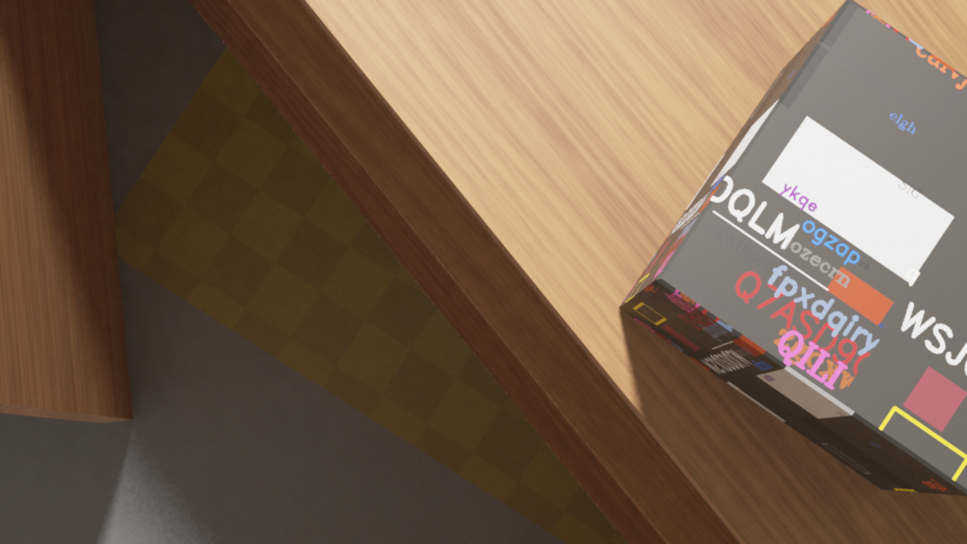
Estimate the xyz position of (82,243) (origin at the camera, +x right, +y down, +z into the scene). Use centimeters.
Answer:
(-16.1, -1.1, 76.2)

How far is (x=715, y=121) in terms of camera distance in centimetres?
45.6

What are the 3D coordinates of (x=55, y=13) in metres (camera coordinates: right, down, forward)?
(-0.171, -0.103, 0.757)

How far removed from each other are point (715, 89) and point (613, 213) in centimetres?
3.9

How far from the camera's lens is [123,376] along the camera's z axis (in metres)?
0.831

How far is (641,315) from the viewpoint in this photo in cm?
43.7

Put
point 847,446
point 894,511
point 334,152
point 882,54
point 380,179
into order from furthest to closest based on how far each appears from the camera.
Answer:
point 334,152 > point 380,179 > point 894,511 > point 847,446 > point 882,54

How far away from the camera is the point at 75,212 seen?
2.469ft

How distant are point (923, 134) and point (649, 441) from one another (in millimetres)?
280

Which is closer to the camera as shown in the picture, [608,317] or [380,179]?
[608,317]

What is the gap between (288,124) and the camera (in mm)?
863

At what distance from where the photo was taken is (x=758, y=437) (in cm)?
44.9

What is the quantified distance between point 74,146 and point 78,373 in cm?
10.2

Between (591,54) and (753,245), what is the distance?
0.096 m

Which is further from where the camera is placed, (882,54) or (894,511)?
(894,511)

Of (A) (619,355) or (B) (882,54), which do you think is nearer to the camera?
(B) (882,54)

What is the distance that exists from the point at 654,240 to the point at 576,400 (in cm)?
20.1

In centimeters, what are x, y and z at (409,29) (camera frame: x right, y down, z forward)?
(-1.8, -5.8, 45.6)

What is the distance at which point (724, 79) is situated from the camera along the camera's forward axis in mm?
458

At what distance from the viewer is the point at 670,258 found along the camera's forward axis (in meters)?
0.379

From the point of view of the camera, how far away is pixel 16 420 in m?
0.847

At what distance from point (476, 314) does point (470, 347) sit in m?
0.015

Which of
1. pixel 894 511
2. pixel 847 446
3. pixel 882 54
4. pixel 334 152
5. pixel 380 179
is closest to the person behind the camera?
pixel 882 54
